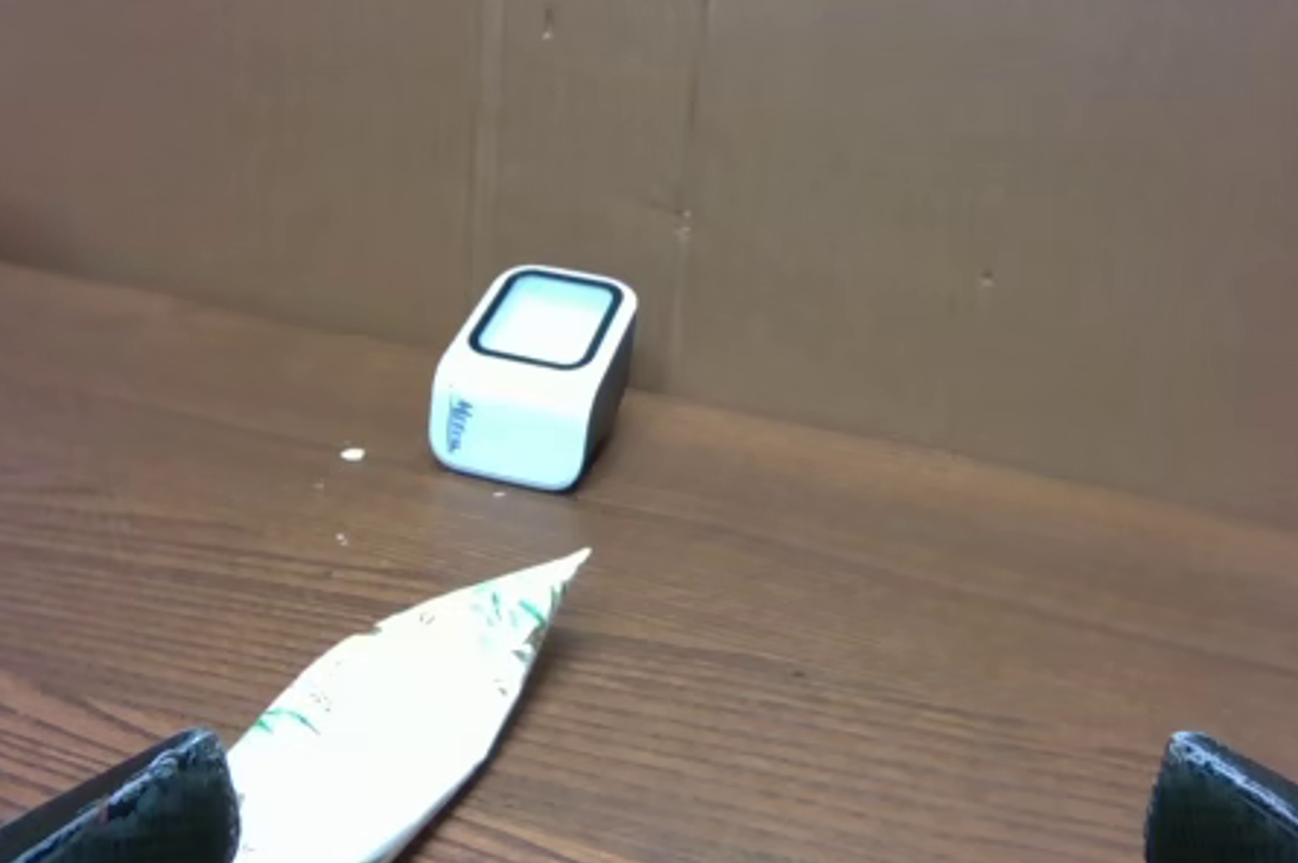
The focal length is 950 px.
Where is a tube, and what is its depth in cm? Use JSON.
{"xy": [366, 744], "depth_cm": 29.3}
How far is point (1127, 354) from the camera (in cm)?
58.3
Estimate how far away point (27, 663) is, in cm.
35.6
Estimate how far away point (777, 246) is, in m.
0.611
